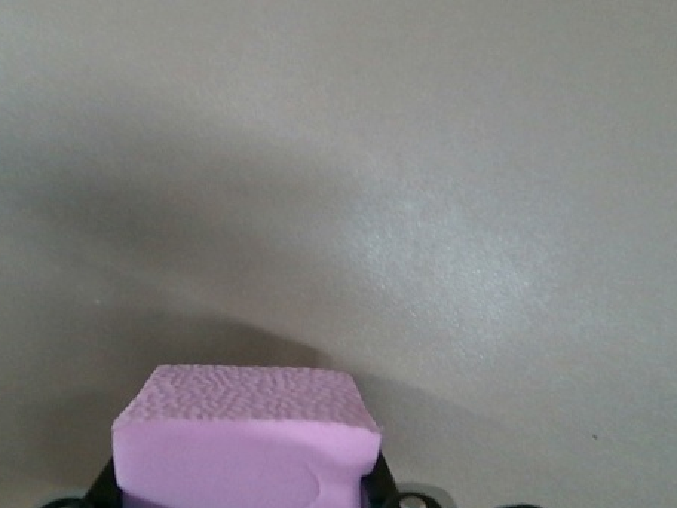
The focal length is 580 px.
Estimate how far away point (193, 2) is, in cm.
19.7
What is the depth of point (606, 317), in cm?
19.9
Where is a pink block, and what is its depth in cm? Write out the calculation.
Position in the image: (242, 461)
Endpoints: (118, 479), (360, 479)
Size in the image = 360 - 118 = 242 px
Actual size ≈ 5.2 cm
Distance from the camera = focal length · actual size / size in the image = 580 · 5.2 / 242 = 12.5 cm
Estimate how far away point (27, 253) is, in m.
0.200
